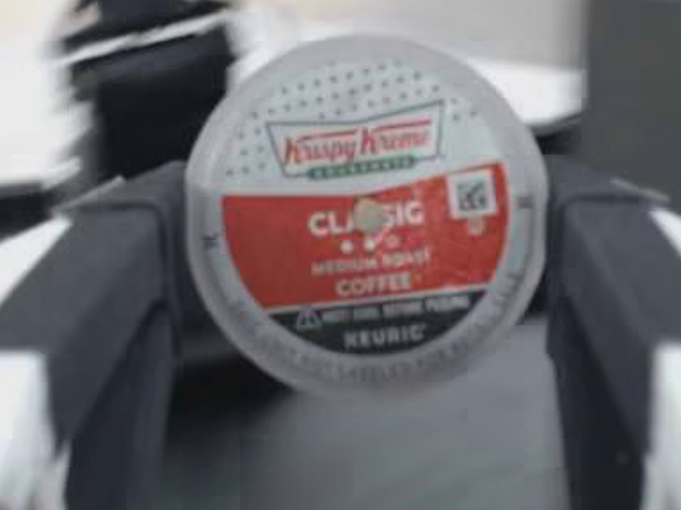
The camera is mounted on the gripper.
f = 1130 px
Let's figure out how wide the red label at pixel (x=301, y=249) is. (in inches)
0.4 inches
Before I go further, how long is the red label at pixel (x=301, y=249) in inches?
1.1 inches
